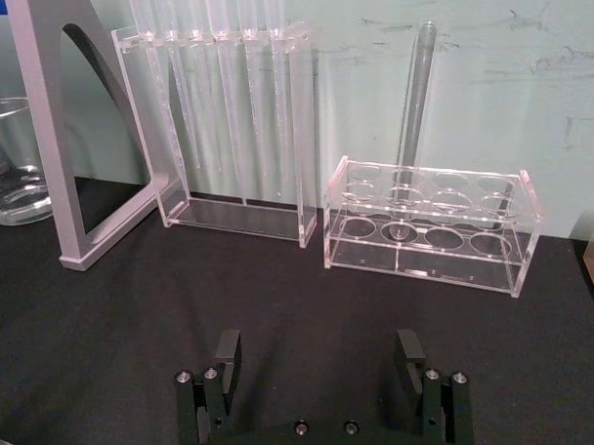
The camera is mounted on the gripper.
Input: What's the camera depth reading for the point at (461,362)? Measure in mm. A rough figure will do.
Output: 247 mm
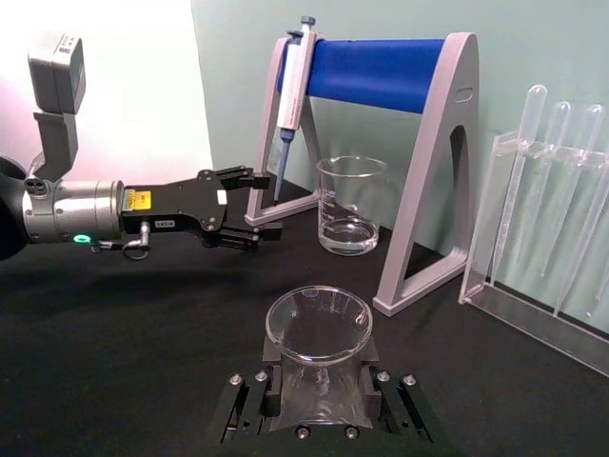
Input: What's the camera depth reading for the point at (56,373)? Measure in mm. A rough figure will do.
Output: 331 mm
